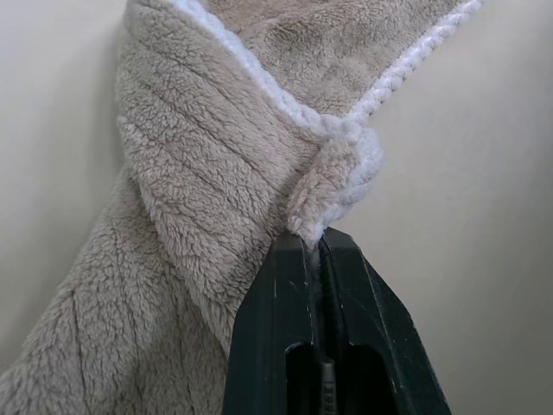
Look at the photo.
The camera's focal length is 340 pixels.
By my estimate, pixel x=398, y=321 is 6.3 centimeters from the camera.
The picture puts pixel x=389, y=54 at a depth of 13.5 centimeters.
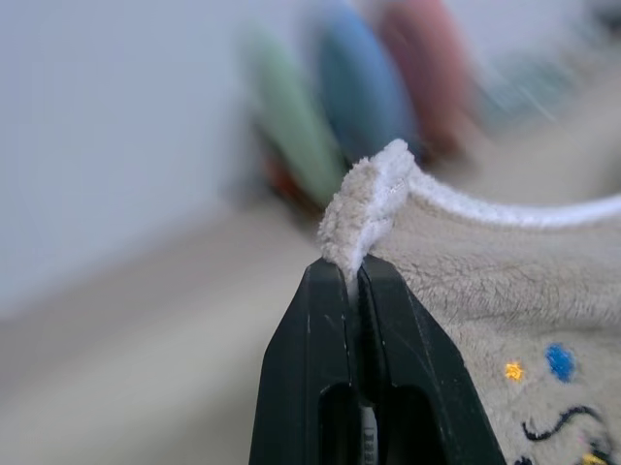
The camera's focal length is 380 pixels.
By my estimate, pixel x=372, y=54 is 30.6 centimeters from the camera.
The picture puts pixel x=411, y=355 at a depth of 6.3 centimeters.
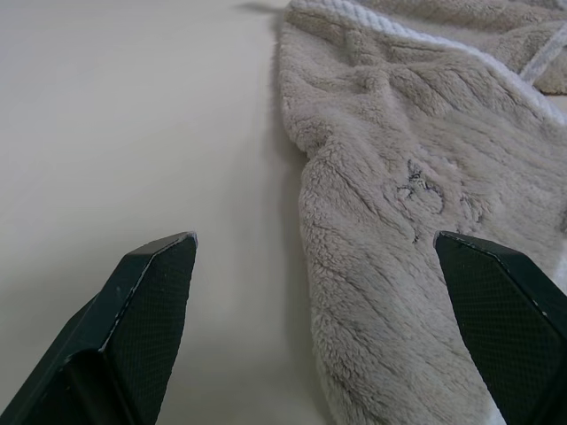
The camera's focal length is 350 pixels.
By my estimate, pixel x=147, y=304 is 6.9 centimeters from the camera.
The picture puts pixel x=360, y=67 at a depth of 19.7 centimeters.
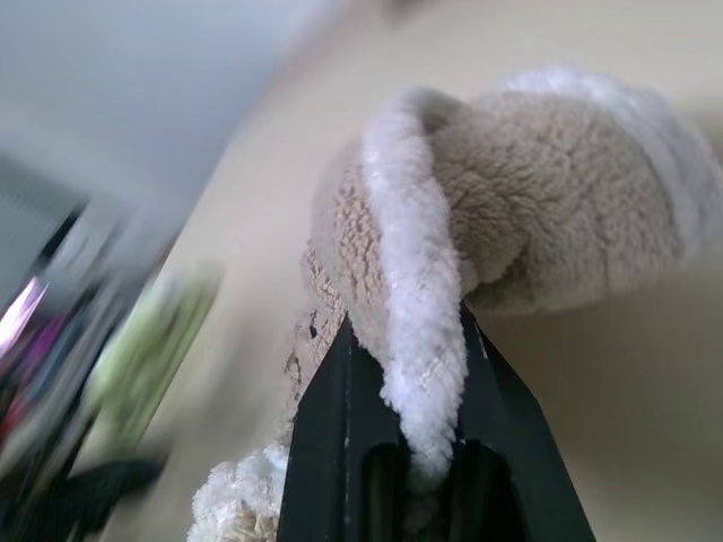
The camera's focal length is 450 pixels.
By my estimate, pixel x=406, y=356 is 6.1 centimeters from the camera.
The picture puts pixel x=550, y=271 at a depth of 7.7 centimeters.
